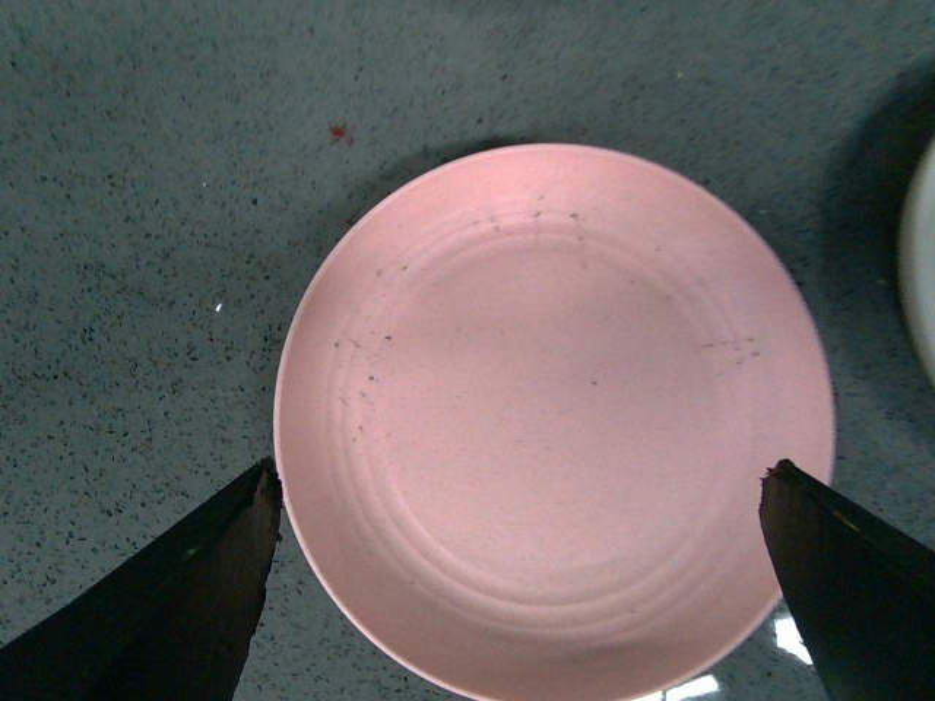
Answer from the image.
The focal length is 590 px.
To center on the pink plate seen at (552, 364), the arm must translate right.
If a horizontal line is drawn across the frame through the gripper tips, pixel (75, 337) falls above it.
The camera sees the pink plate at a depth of 25.9 cm.
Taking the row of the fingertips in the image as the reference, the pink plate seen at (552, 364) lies above it.
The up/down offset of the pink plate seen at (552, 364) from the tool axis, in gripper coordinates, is 6.2 cm down.
